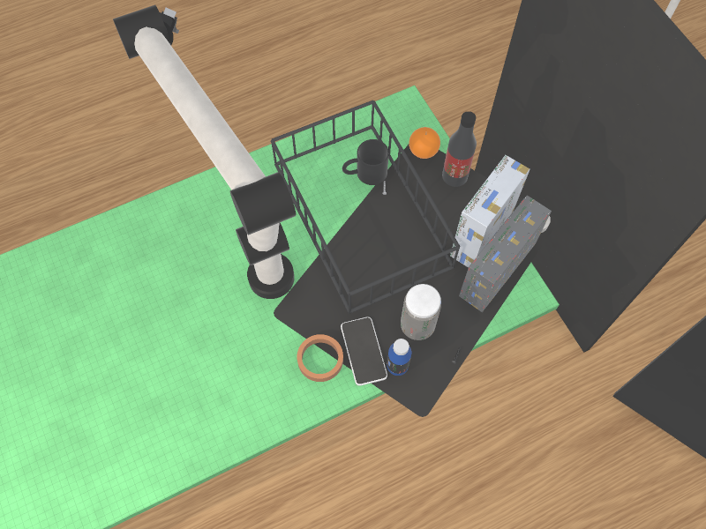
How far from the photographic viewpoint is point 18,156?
8.603 feet

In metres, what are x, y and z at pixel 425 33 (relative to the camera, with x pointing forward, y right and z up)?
(2.854, 0.272, 0.866)

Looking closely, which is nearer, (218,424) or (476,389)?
(218,424)

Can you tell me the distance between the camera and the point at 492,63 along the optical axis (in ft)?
9.17

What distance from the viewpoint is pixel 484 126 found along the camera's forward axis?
105.45 inches

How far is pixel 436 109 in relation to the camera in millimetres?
2708

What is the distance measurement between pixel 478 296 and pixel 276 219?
22.06 inches

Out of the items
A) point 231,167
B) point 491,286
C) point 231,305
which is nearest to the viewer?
point 231,167

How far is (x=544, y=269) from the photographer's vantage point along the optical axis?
233.8 centimetres

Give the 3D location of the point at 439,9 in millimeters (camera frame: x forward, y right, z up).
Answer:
(2903, 327, 972)

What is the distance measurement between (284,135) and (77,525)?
0.91 m

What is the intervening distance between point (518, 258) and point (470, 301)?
13.6cm

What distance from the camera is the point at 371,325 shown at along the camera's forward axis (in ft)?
5.33

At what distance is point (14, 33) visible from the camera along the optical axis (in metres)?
2.85

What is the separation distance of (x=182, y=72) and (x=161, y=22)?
0.14m

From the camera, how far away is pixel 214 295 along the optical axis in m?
1.66

